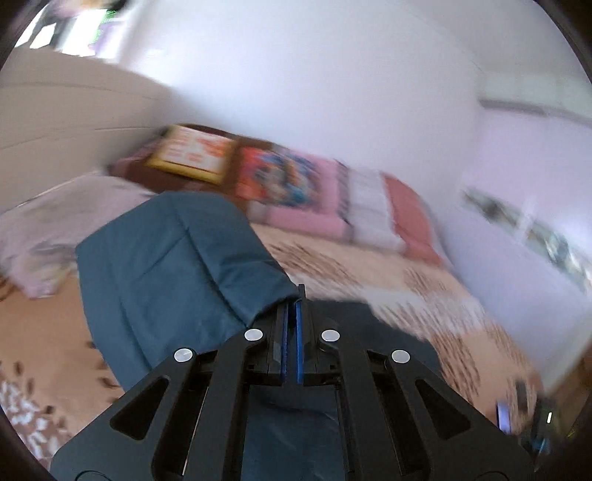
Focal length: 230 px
Seen from the camera, pixel (323, 125) lies at a depth of 133 cm.
The camera depth at pixel (165, 134) is 102 cm.
Seen from the camera, pixel (408, 181) lies at a depth of 156 cm.
The 3D distance between pixel (434, 72) and pixel (169, 177) comes to 200 cm.
The picture puts pixel (316, 125) at a depth of 132 cm.
Relative to the camera, pixel (434, 72) sits at a depth of 117 cm.
